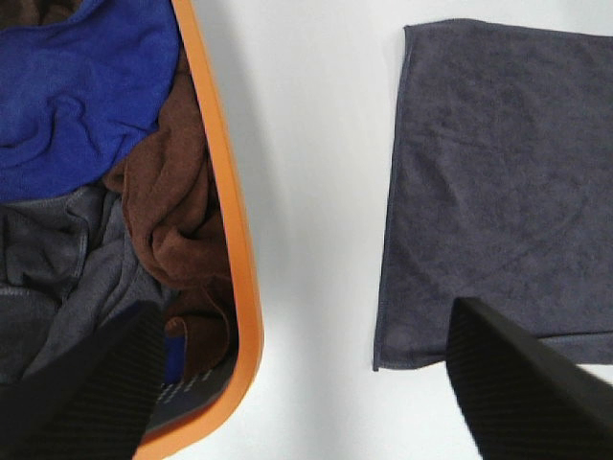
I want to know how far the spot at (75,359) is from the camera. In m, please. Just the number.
0.087

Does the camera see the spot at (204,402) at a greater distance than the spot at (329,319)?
no

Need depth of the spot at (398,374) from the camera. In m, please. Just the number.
0.413

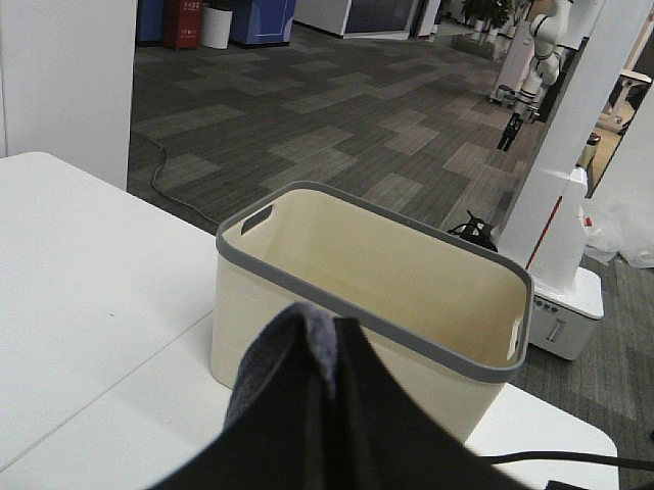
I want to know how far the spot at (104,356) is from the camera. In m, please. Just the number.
0.646

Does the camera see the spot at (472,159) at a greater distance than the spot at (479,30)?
no

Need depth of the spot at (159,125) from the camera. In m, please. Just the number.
3.276

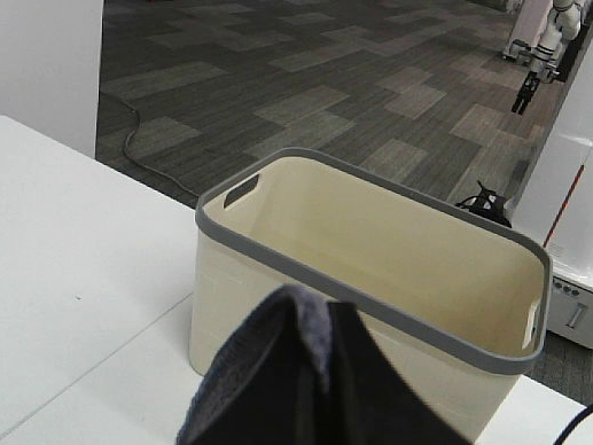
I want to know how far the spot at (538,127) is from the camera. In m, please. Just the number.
4.101

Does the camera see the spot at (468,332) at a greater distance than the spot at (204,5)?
no

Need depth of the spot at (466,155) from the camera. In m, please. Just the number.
3.366

